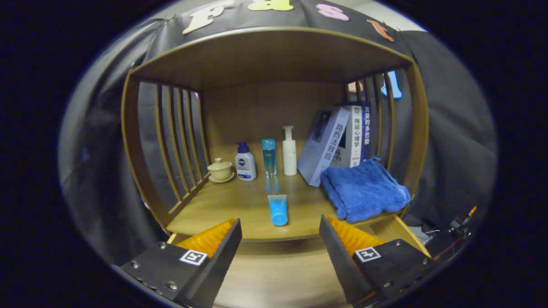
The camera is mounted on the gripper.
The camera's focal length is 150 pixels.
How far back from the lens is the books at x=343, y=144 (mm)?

Close to 416 millimetres.

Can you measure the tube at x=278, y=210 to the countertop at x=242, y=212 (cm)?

My estimate is 9.9 centimetres.

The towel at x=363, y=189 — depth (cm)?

Looks like 25.7 centimetres.

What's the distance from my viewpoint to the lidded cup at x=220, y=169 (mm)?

Maybe 447 millimetres.

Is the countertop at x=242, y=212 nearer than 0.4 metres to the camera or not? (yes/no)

yes

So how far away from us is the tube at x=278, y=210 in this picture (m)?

Close to 0.261 metres.

